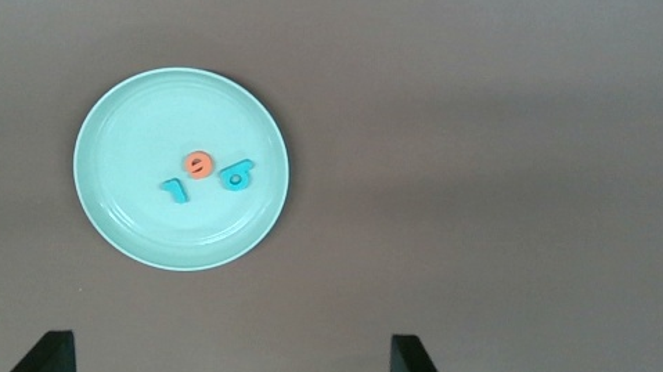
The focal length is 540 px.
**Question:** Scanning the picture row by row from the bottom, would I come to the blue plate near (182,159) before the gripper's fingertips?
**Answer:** no

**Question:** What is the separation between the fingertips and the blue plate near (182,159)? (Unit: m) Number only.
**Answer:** 0.364

